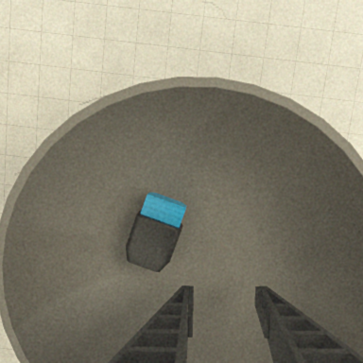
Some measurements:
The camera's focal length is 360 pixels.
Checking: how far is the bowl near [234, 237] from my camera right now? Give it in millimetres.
159 mm from the camera.
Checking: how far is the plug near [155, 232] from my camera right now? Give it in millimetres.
147 mm from the camera.
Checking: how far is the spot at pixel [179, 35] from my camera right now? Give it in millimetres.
152 mm from the camera.
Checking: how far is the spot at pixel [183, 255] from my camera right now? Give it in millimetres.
162 mm from the camera.
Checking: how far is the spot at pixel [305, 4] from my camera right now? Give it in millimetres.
146 mm from the camera.
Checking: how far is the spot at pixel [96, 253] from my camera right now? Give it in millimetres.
158 mm from the camera.
